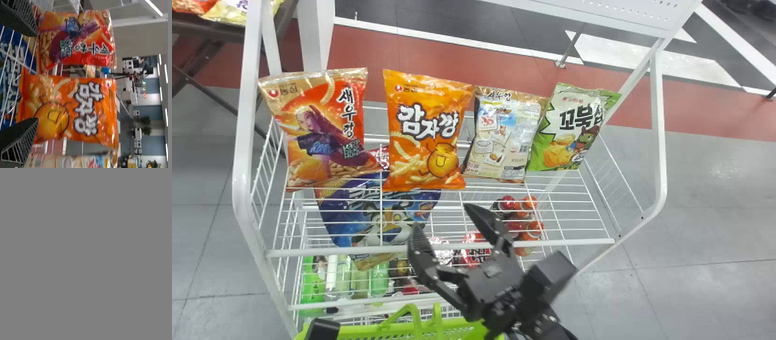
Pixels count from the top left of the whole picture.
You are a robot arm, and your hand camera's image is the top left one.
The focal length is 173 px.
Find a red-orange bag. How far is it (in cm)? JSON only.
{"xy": [77, 38], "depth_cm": 40.8}
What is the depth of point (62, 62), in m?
0.42
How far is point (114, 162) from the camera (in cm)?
34.7
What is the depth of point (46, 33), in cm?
40.6
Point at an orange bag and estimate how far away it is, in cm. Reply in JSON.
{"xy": [72, 110], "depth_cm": 34.9}
